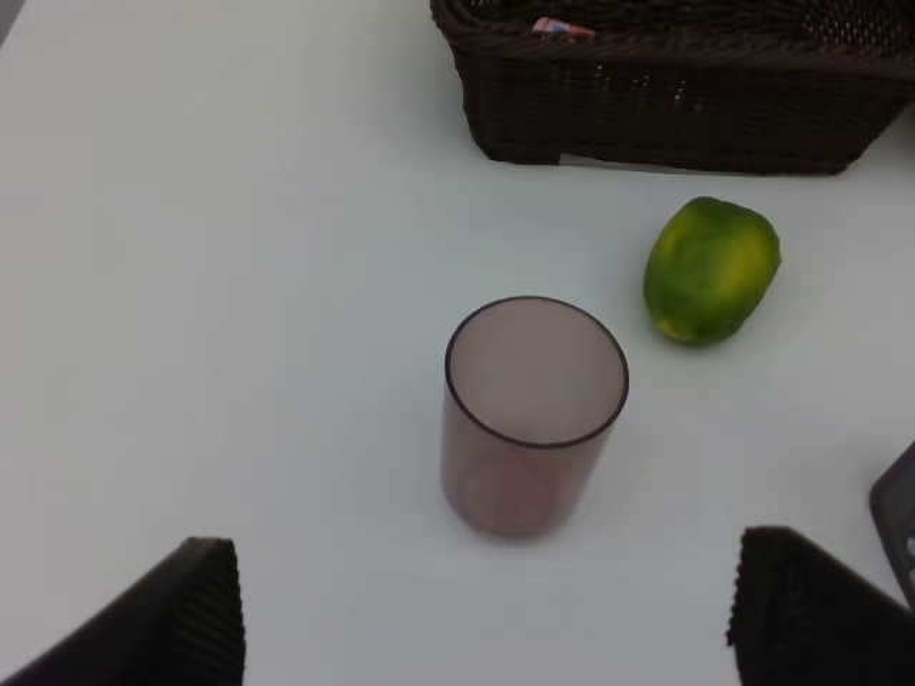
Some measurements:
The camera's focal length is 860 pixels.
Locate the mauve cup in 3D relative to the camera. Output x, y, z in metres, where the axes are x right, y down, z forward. (0.030, 0.009, 0.371)
